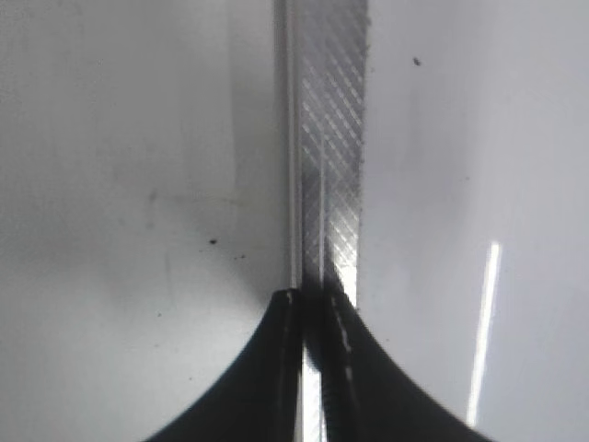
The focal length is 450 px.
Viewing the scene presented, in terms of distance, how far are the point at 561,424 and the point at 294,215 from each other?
0.444ft

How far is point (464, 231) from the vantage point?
0.444 feet

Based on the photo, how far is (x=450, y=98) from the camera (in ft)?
0.400

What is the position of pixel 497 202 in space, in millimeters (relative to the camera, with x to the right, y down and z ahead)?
(60, -1, 135)

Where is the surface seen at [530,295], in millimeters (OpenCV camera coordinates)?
(76, 29, 148)

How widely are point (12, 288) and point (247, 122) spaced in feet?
0.240

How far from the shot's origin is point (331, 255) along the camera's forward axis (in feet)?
0.394

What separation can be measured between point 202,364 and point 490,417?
0.103 metres

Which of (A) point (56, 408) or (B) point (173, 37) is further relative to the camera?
(A) point (56, 408)

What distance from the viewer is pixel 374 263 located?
13.2 centimetres

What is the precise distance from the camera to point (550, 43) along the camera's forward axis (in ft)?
0.405

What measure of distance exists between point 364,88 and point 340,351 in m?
0.065

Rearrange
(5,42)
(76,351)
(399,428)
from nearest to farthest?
(399,428) < (5,42) < (76,351)

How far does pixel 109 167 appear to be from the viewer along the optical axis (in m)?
0.112

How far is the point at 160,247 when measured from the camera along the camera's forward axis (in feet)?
0.397

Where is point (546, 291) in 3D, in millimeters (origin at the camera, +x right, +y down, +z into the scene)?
(82, 28, 149)

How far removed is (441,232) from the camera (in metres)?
0.134

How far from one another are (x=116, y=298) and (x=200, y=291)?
22 mm

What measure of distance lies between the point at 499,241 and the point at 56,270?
126mm

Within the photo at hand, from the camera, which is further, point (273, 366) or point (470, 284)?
point (470, 284)

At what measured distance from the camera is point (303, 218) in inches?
4.61

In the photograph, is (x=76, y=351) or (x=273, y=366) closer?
(x=273, y=366)

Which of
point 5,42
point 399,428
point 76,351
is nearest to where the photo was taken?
point 399,428
